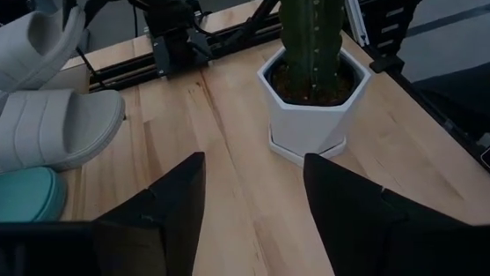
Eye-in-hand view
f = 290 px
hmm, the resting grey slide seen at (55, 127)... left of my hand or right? It's left for the resting grey slide seen at (55, 127).
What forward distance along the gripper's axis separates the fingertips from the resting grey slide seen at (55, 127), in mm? About 198 millimetres.
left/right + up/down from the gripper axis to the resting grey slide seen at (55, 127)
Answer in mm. In the end effector's frame, pointing the fingers straight at the resting grey slide seen at (55, 127) calls for a shift of 205 millimetres left and 61 millimetres down.
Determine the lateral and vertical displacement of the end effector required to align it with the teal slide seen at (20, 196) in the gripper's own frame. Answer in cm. The in-plane displacement from the gripper axis to the teal slide seen at (20, 196) amounts to 22.6 centimetres left and 11.8 centimetres down.
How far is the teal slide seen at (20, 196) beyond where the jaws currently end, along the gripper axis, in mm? About 150 millimetres, forward only.
